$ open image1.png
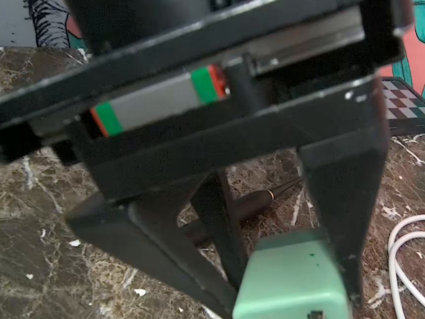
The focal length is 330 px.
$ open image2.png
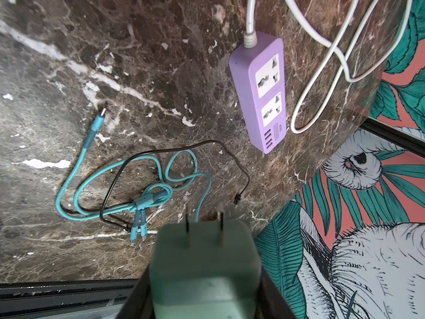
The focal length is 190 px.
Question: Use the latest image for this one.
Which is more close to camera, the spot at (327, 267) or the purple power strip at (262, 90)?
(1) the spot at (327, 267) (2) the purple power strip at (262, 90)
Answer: 2

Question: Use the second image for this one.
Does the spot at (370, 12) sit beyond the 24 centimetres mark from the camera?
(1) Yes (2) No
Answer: 1

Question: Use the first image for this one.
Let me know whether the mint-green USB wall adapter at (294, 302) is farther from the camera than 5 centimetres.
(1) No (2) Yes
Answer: 2

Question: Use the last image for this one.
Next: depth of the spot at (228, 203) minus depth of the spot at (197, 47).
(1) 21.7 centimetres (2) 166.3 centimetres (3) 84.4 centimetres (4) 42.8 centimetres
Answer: 1

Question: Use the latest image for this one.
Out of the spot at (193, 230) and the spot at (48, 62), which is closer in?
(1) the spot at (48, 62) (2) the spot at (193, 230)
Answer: 2

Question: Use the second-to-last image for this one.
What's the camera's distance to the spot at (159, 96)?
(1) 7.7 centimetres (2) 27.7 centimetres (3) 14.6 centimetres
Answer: 1

